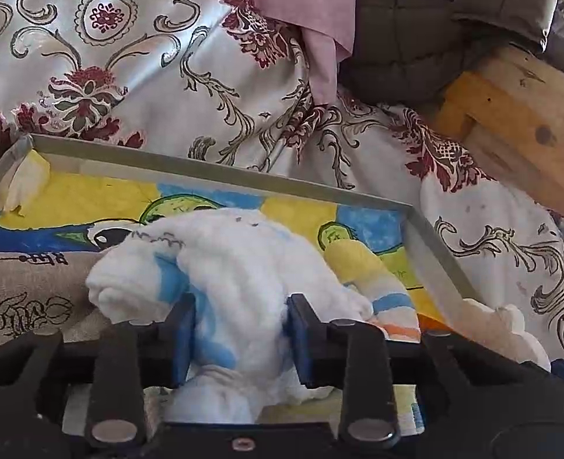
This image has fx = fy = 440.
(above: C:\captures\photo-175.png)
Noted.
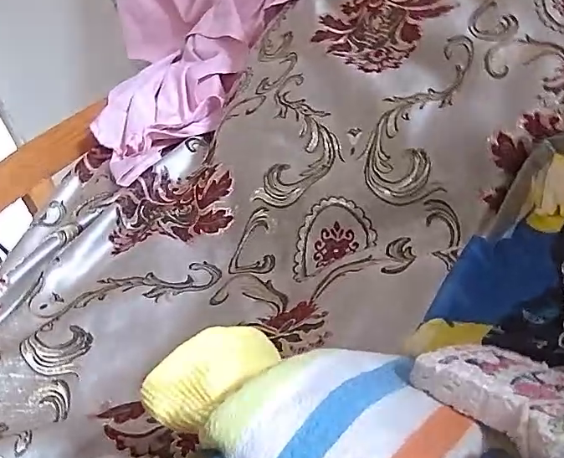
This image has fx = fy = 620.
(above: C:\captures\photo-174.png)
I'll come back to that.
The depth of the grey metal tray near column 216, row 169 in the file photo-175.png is thirty-six centimetres.
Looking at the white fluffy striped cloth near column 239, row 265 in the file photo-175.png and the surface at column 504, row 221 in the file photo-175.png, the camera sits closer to the white fluffy striped cloth near column 239, row 265 in the file photo-175.png.
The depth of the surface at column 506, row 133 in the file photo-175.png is fifty-two centimetres.
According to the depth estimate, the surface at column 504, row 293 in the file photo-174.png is thirty centimetres from the camera.
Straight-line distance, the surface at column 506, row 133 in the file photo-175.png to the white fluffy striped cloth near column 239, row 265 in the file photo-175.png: fifty-one centimetres.
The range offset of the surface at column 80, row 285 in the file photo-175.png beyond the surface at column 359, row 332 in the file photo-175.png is eight centimetres.
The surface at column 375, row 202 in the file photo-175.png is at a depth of forty-one centimetres.
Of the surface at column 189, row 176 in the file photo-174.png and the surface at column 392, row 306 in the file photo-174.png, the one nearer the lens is the surface at column 392, row 306 in the file photo-174.png.
